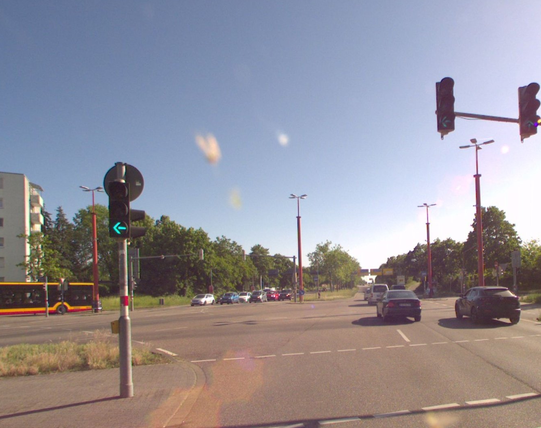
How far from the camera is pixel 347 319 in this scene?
60.1ft

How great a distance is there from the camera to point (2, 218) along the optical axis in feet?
210

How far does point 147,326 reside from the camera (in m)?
19.4

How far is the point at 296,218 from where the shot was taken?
48.3 m

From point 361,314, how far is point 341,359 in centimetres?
1385

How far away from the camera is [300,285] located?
46.8m

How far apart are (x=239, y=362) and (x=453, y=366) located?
4.48 m

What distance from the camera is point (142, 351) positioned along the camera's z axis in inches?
392

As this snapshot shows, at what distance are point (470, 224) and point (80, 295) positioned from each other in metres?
56.2

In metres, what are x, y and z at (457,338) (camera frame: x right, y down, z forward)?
(5.47, 3.53, 10.38)

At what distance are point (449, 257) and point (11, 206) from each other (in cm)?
6917

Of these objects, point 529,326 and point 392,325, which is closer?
point 529,326

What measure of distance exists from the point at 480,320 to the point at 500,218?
170 feet

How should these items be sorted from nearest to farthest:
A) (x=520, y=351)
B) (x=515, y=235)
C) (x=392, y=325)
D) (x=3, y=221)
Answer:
(x=520, y=351), (x=392, y=325), (x=515, y=235), (x=3, y=221)

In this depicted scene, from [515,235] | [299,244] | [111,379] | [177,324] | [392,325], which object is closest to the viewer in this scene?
[111,379]

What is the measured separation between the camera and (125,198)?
6414mm

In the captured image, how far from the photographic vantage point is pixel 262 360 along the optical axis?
8437mm

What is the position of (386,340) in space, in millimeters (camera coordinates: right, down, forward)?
(3348, 3555, 10598)

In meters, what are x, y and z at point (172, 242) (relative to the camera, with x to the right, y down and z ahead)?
(-14.91, 4.82, 66.62)

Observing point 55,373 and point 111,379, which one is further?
point 55,373

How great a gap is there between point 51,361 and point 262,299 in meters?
41.8

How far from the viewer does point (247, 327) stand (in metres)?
16.2

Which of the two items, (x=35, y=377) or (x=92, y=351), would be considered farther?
(x=92, y=351)
